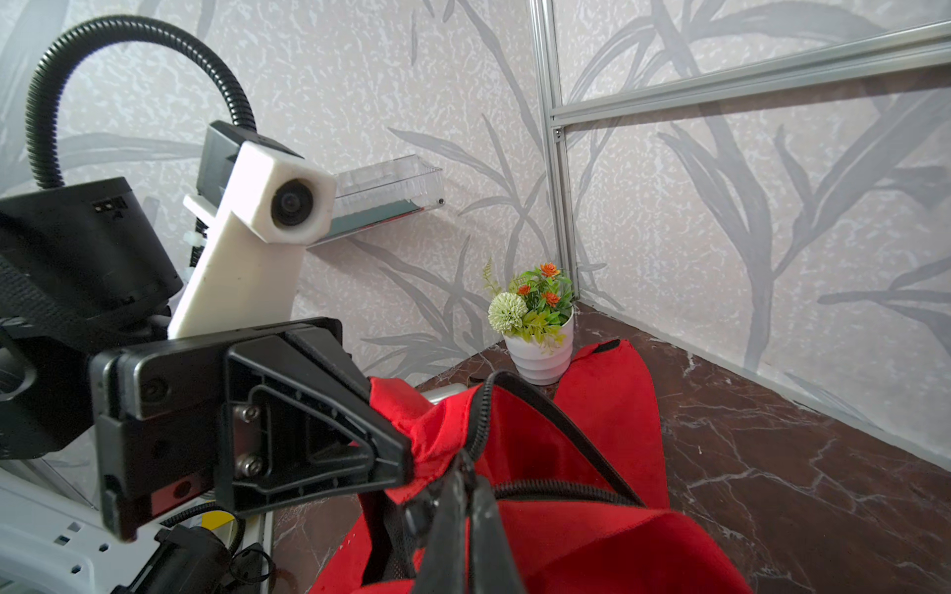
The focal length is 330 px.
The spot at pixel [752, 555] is 0.000 meters above the table.
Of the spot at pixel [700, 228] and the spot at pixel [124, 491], the spot at pixel [124, 491] is higher.
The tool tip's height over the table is 0.335 meters.
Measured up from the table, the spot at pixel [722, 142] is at 0.312 meters.
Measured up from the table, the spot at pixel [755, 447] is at 0.000 meters.
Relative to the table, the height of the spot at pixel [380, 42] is 0.559 meters.
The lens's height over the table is 0.419 meters.
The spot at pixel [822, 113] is 0.334 meters above the table.
